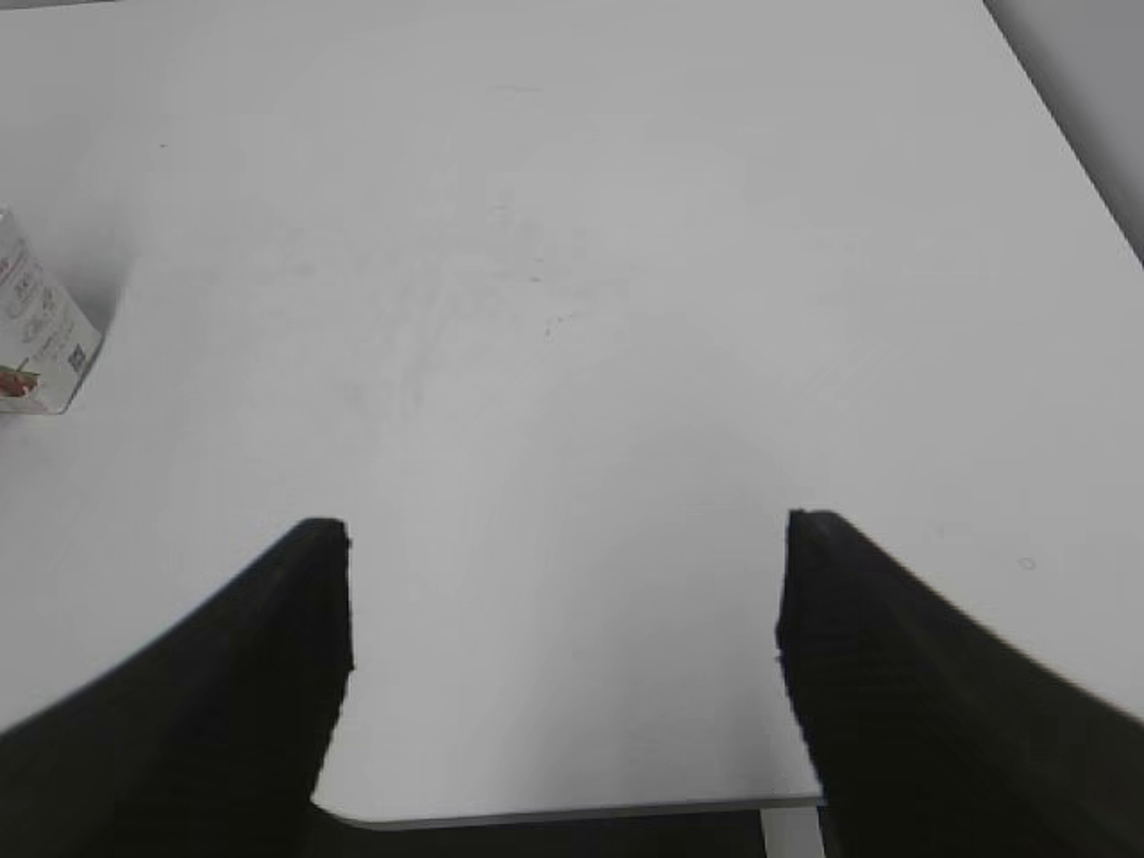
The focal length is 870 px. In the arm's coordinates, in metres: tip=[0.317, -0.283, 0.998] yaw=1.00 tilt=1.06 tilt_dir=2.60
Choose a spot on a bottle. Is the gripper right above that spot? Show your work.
Bottle: at (38, 329)
Spot straight below the gripper: (593, 856)
Gap right in the picture: about -0.251 m
Gap up in the picture: about 0.222 m
Picture right, in the arm's axes = (cos(yaw), sin(yaw)) = (cos(1.00), sin(1.00)) = (0.540, 0.841)
Picture up, in the arm's axes = (-sin(yaw), cos(yaw)) = (-0.841, 0.540)
Move = gap right * picture right + gap up * picture up = -0.251 * (0.540, 0.841) + 0.222 * (-0.841, 0.540) = (-0.322, -0.091) m
Target = tip + move = (0.317, -0.283) + (-0.322, -0.091) = (-0.005, -0.374) m
Distance to move = sqrt((-0.322)^2 + (-0.091)^2) = 0.335 m
Lined up (within 0.02 m)? 0.335 >= 0.02, so no
